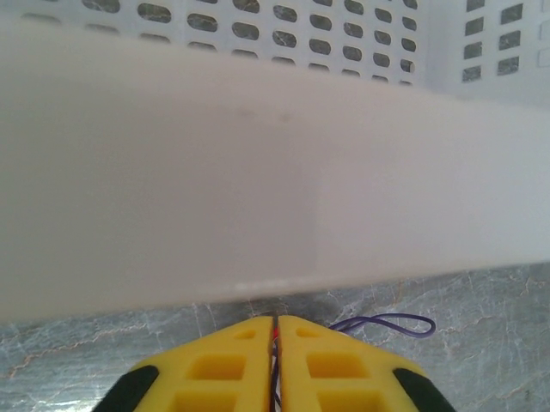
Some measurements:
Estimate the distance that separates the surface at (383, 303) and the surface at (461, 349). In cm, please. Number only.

6.9

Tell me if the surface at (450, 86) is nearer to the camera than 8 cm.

No.

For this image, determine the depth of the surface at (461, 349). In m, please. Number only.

0.192

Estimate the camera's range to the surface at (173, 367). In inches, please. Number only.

2.5

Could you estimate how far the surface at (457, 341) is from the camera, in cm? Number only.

19.0

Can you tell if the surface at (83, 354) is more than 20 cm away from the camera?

No.

